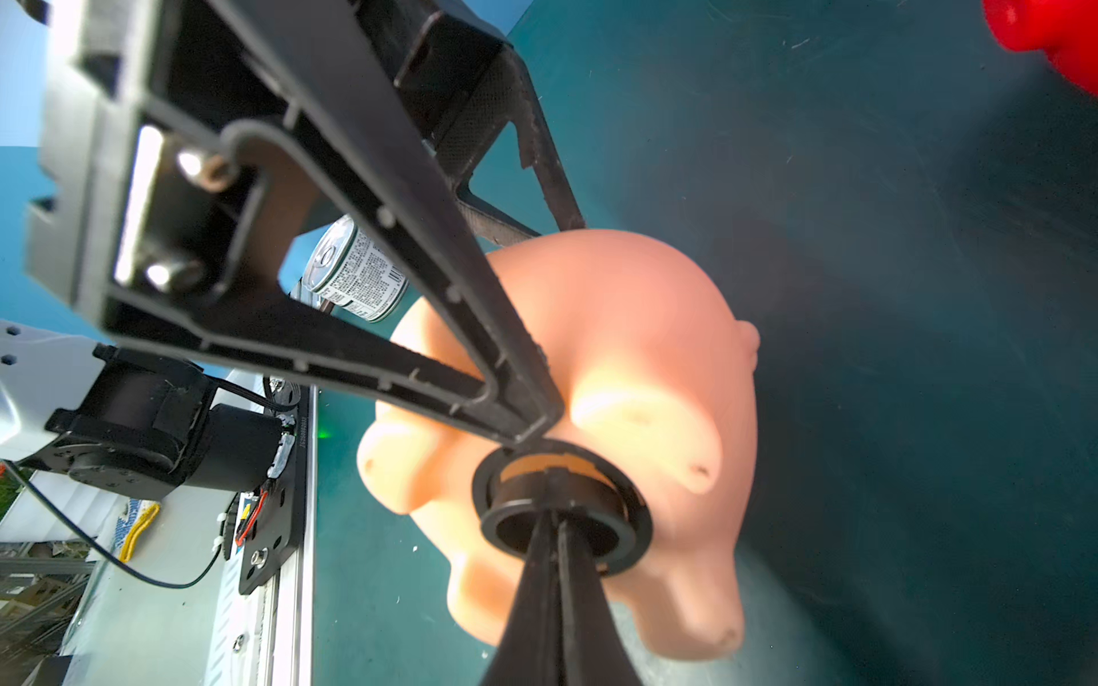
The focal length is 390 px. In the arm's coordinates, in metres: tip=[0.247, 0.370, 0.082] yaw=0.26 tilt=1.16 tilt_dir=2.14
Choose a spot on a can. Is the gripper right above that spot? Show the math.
Can: at (352, 275)
Spot straight below the gripper: (548, 546)
Error right in the image ≈ -0.221 m
Error up in the image ≈ 0.209 m
Image right, in the arm's axes = (cos(yaw), sin(yaw)) = (cos(0.26), sin(0.26)) = (0.966, 0.257)
Image up, in the arm's axes = (-sin(yaw), cos(yaw)) = (-0.257, 0.966)
Move = error right * image right + error up * image up = -0.221 * (0.966, 0.257) + 0.209 * (-0.257, 0.966) = (-0.267, 0.145) m
Target = tip + move = (0.247, 0.370) + (-0.267, 0.145) = (-0.020, 0.515) m
Distance to move = sqrt((-0.267)^2 + 0.145^2) = 0.304 m
Lined up (within 0.02 m)? 0.304 >= 0.02, so no
